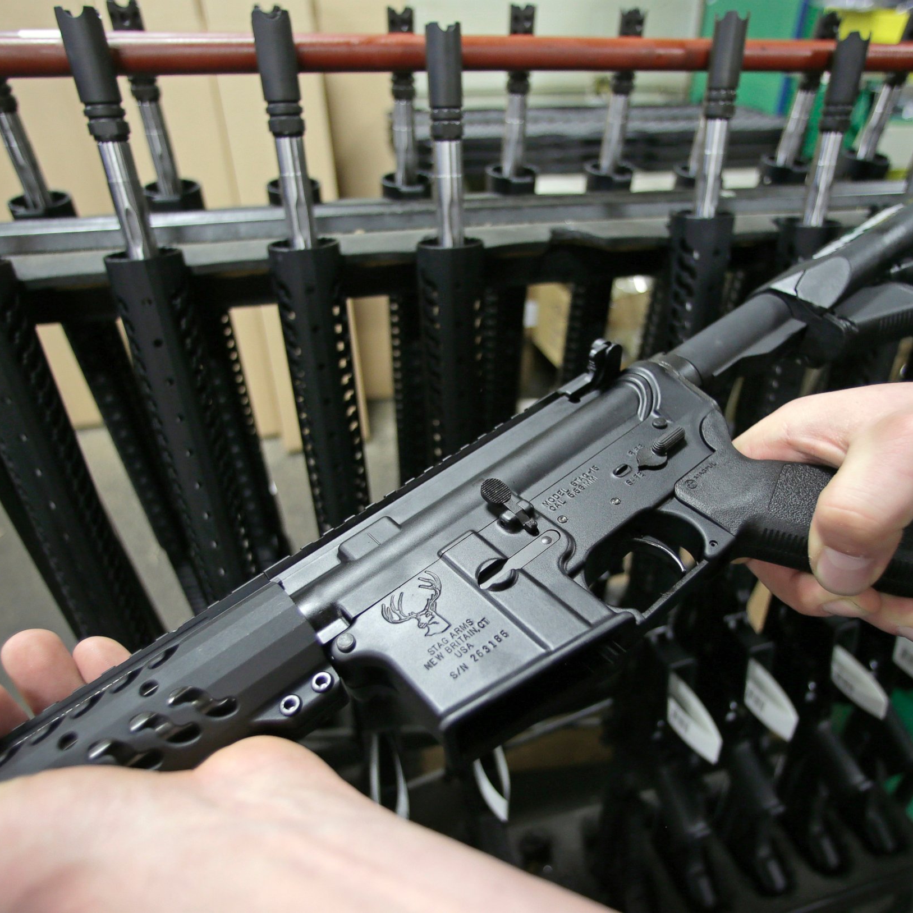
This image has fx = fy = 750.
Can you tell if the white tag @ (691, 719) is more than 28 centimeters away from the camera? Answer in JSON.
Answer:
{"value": true}
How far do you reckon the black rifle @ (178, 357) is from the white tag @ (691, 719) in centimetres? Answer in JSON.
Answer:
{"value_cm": 45.8}
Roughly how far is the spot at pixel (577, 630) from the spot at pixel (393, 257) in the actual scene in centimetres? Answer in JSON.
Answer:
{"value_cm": 27.5}
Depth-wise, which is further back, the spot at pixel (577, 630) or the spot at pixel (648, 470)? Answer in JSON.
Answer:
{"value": "spot at pixel (648, 470)"}
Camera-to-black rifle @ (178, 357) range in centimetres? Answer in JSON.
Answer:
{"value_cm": 46.4}
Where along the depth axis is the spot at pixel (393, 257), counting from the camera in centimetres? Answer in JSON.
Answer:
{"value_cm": 49.8}
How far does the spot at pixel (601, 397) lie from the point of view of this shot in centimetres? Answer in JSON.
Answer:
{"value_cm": 46.0}
